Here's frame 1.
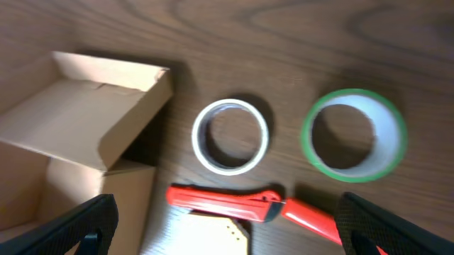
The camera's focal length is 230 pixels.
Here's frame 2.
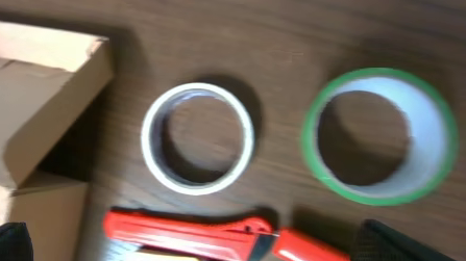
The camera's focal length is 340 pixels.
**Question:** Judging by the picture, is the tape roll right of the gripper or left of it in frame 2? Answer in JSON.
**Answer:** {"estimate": "right"}

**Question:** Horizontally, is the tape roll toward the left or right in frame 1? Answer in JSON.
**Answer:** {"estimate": "right"}

